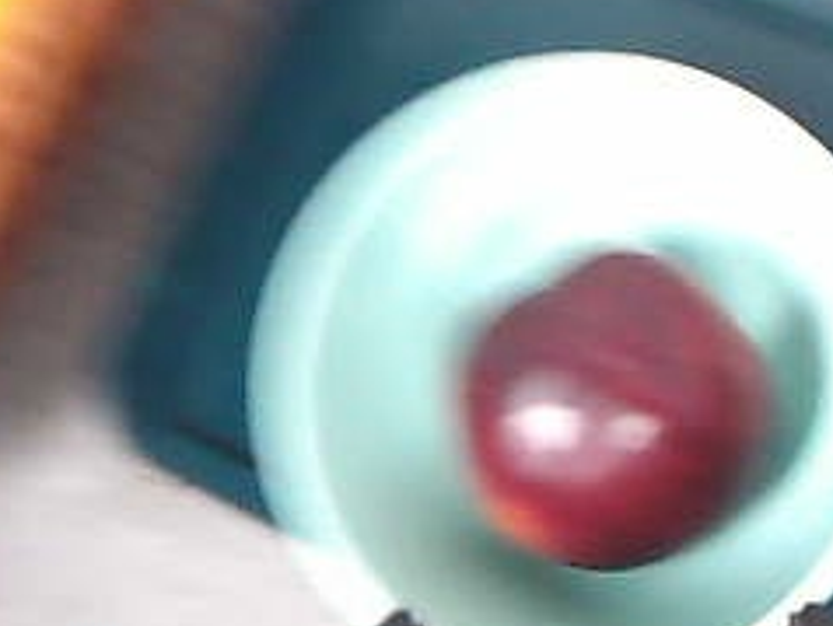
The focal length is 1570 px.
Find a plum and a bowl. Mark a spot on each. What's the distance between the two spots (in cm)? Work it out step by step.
Plum: pixel (614, 410), depth ≈ 28.5 cm
Bowl: pixel (369, 264), depth ≈ 31.7 cm
Gap in the image plane ≈ 5.6 cm
Depth gap = 31.7 − 28.5 = 3.2 cm
Straight-line distance = √(gap in the image plane² + depth gap²) = √(5.6² + 3.2²) = 6.4 cm
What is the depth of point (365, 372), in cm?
31.8
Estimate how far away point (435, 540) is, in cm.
31.7
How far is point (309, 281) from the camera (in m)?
0.31
